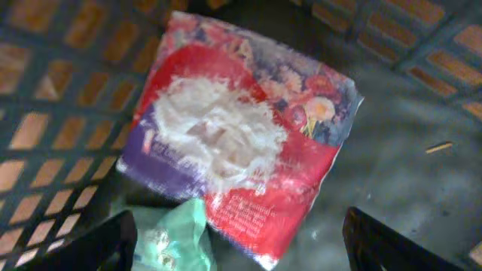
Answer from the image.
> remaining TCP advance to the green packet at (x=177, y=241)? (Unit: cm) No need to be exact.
4
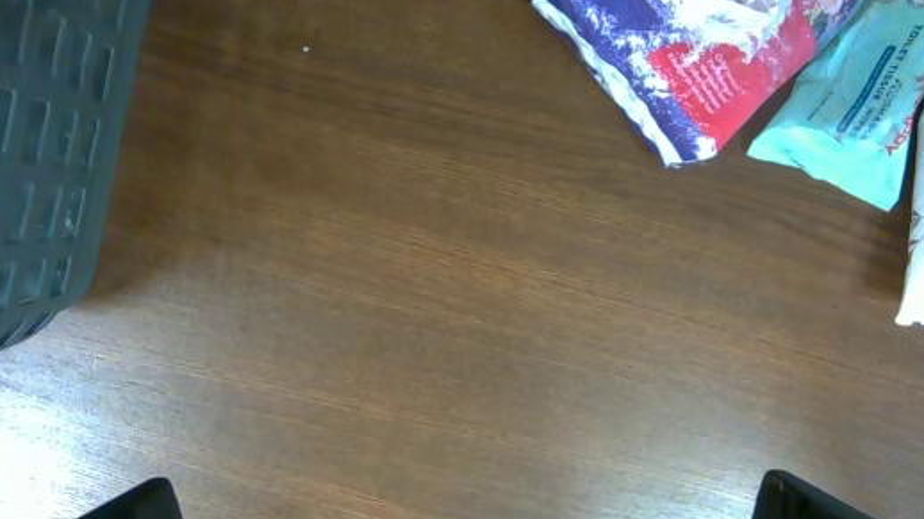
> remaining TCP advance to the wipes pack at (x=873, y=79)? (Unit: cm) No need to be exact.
26
